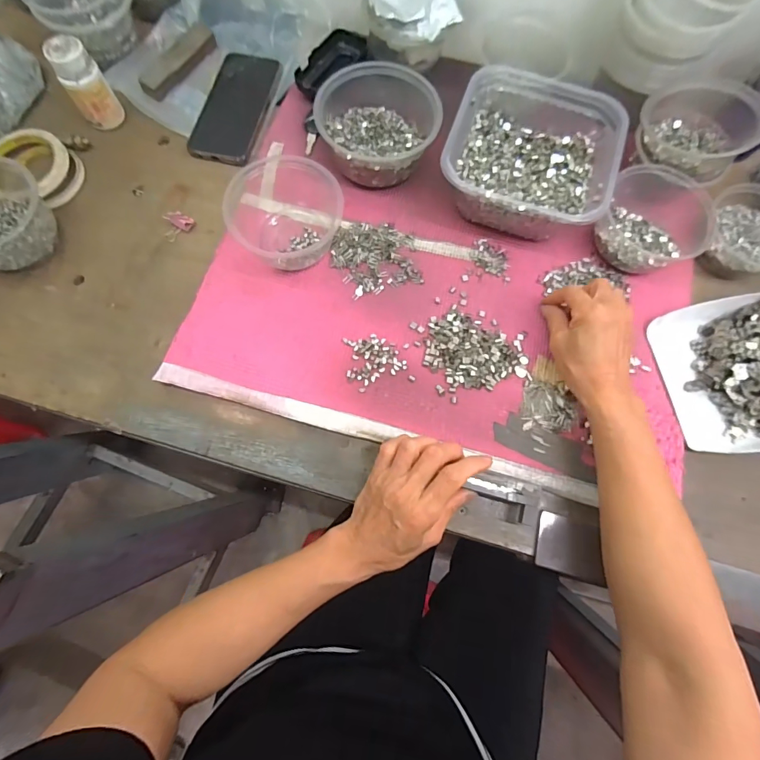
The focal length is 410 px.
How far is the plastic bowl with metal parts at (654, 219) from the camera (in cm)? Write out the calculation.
Opposite edges: (594, 224), (714, 224)
Real size ≈ 13.2 cm
Apparent size = 714 − 594 = 120 px
Depth = focal length × real size ÷ apparent size = 410 × 13.2 ÷ 120 = 45.1 cm
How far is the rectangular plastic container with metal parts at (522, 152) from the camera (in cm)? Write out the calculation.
Opposite edges: (447, 136), (615, 182)
Real size ≈ 19.5 cm
Apparent size = √((615 − 447)² + (182 − 136)²) = 174 px
Depth = focal length × real size ÷ apparent size = 410 × 19.5 ÷ 174 = 45.9 cm
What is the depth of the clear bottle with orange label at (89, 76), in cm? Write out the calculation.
Opposite edges: (52, 35), (115, 129)
Real size ≈ 13.0 cm
Apparent size = √((115 − 52)² + (129 − 35)²) = 113 px
Depth = focal length × real size ÷ apparent size = 410 × 13.0 ÷ 113 = 47.2 cm
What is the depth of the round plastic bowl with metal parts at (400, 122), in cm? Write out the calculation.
Opposite edges: (313, 119), (443, 119)
Real size ≈ 14.8 cm
Apparent size = 443 − 313 = 130 px
Depth = focal length × real size ÷ apparent size = 410 × 14.8 ÷ 130 = 46.7 cm
